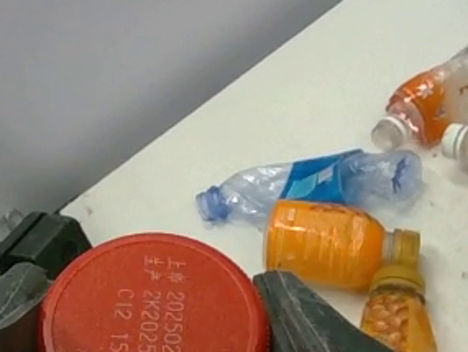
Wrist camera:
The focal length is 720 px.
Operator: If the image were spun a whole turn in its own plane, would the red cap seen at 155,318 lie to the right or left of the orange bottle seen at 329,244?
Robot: left
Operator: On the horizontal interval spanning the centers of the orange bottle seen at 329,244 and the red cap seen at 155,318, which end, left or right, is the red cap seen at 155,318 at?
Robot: left
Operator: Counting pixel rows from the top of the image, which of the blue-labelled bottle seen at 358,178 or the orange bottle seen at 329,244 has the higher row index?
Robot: the orange bottle
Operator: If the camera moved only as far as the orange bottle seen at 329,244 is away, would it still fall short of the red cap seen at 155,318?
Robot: no
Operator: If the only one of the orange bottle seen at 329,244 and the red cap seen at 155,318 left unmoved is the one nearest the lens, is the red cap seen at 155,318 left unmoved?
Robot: yes
